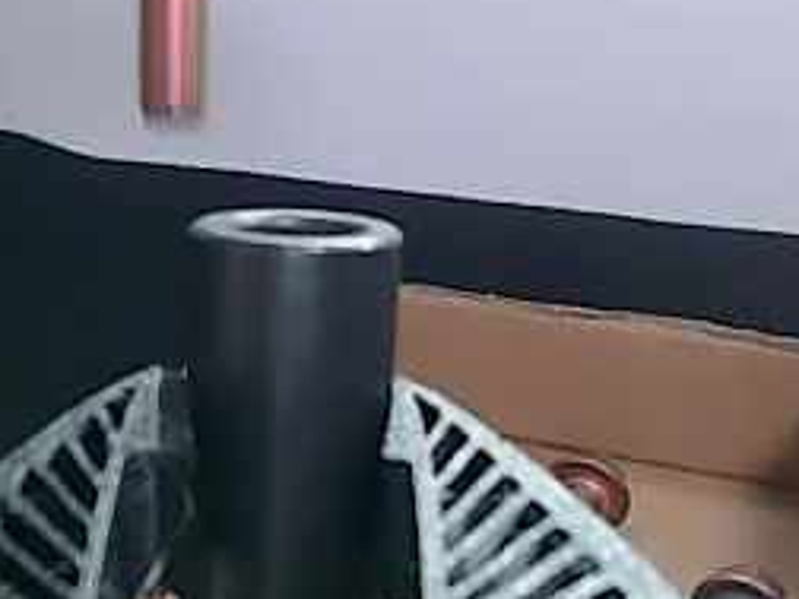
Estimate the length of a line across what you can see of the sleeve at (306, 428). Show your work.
Physical size ~ 1.7 cm
Endpoints: (193, 421), (386, 434)
Size in the image = sqrt((386 - 193)**2 + (434 - 421)**2) = 193 px
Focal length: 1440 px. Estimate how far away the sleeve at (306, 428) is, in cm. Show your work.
Depth = focal length * physical size / size in the image = 1440 * 1.7 / 193 = 12.7 cm
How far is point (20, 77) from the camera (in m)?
0.532
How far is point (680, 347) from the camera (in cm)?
34.7
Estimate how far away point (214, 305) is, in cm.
12.3
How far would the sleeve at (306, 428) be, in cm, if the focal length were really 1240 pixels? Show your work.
Depth = focal length * physical size / size in the image = 1240 * 1.7 / 193 = 10.9 cm
